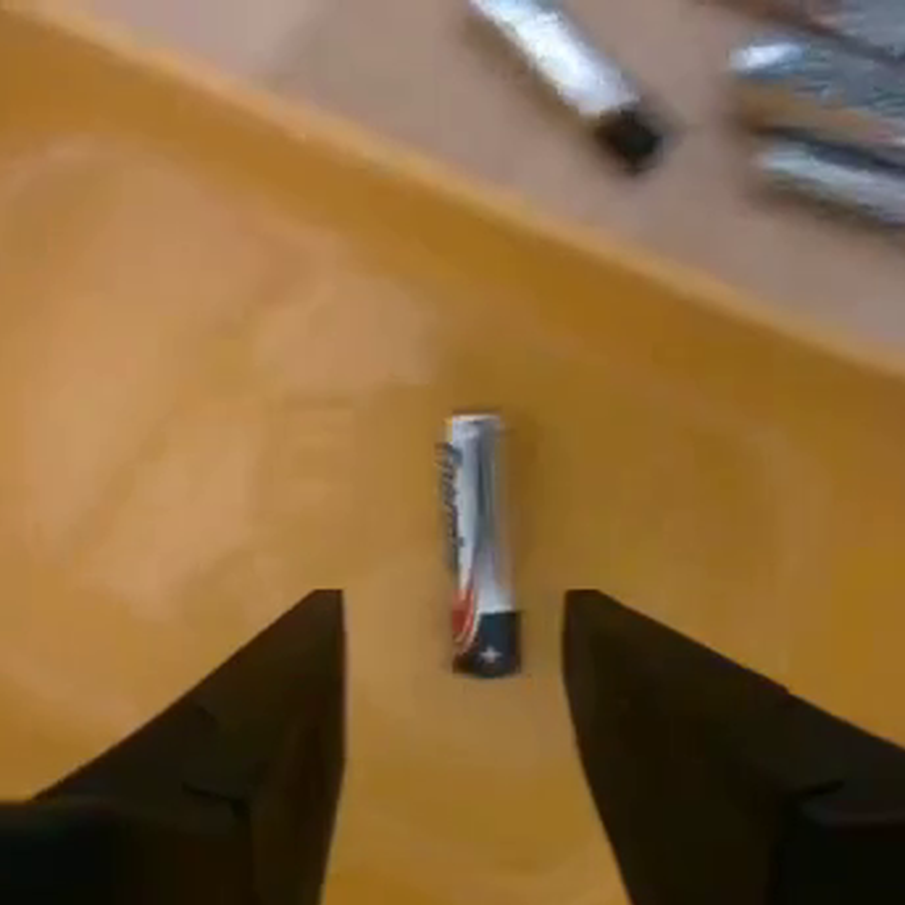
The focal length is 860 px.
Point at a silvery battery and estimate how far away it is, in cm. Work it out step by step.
Location: (822, 93)
Opposite edges: (867, 154), (895, 64)
Span in pixels = √((895 - 867)² + (154 - 64)²) = 94 px
Real span ≈ 1.5 cm
Depth = focal length · real span / span in pixels = 860 · 1.5 / 94 = 13.7 cm
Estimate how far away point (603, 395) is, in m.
0.155
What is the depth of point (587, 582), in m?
0.161
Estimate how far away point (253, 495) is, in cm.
16.7
